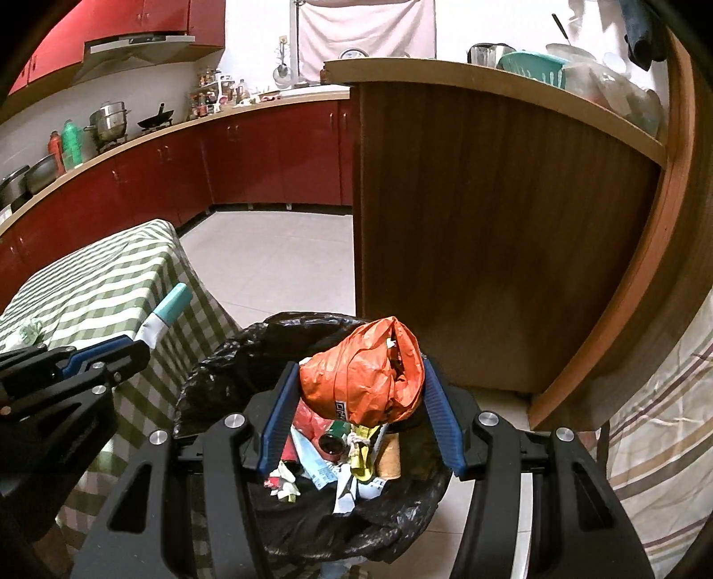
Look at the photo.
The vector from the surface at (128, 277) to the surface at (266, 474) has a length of 0.272 m.
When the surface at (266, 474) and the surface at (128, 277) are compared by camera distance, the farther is the surface at (128, 277).
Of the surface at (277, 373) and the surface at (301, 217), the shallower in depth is the surface at (277, 373).
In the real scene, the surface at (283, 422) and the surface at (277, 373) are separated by 0.201 m, point to point.
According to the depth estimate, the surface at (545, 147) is 0.290 m from the camera.
